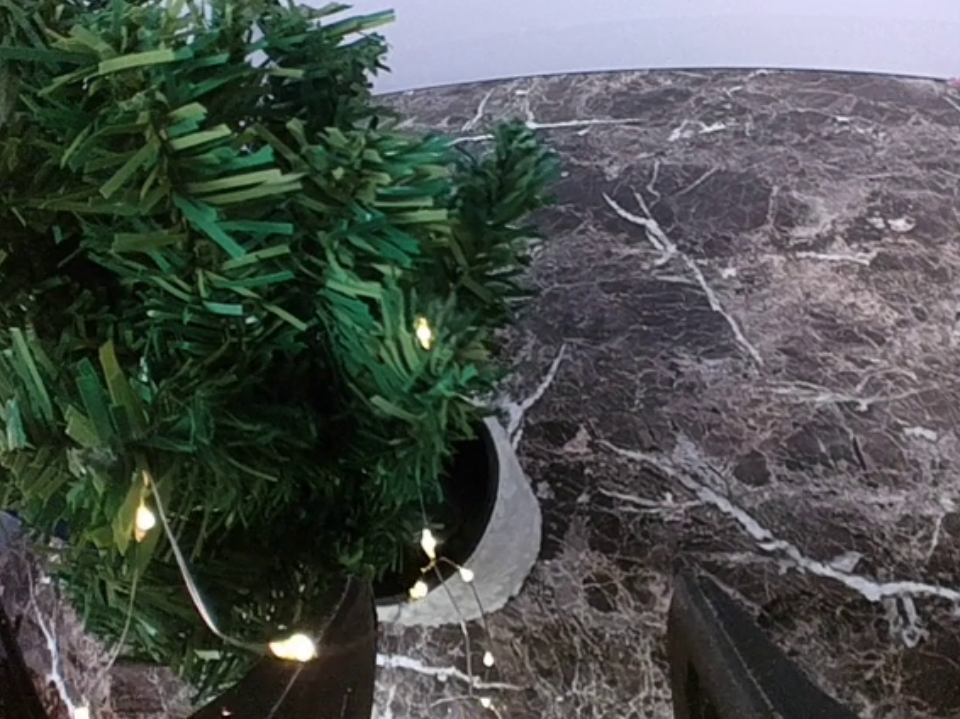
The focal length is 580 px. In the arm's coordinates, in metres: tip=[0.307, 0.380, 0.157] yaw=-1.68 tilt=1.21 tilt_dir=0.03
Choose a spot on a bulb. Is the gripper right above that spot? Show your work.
Bulb: pixel (424, 333)
Where the gripper would land: (647, 679)
Error right in the image ≈ -0.009 m
Error up in the image ≈ 0.043 m
Image right, in the arm's axes = (cos(yaw), sin(yaw)) = (cos(-1.68), sin(-1.68)) = (-0.109, -0.994)
Image up, in the arm's axes = (-sin(yaw), cos(yaw)) = (0.994, -0.109)
Move = error right · image right + error up · image up = -0.009 · (-0.109, -0.994) + 0.043 · (0.994, -0.109) = (0.044, 0.004) m
New position = tip + move = (0.307, 0.380) + (0.044, 0.004) = (0.351, 0.384) m
Length of the move = √(0.044² + 0.004²) = 0.044 m
Lined up (within 0.02 m)? 0.044 ≥ 0.02, so no
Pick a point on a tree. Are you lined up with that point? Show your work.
Tree: pixel (258, 285)
Where the gripper would land: (647, 679)
Error right in the image ≈ -0.035 m
Error up in the image ≈ 0.047 m
Image right, in the arm's axes = (cos(yaw), sin(yaw)) = (cos(-1.68), sin(-1.68)) = (-0.109, -0.994)
Image up, in the arm's axes = (-sin(yaw), cos(yaw)) = (0.994, -0.109)
Move = error right · image right + error up · image up = -0.035 · (-0.109, -0.994) + 0.047 · (0.994, -0.109) = (0.051, 0.030) m
New position = tip + move = (0.307, 0.380) + (0.051, 0.030) = (0.358, 0.410) m
Length of the move = √(0.051² + 0.030²) = 0.059 m
Lined up (within 0.02 m)? 0.059 ≥ 0.02, so no
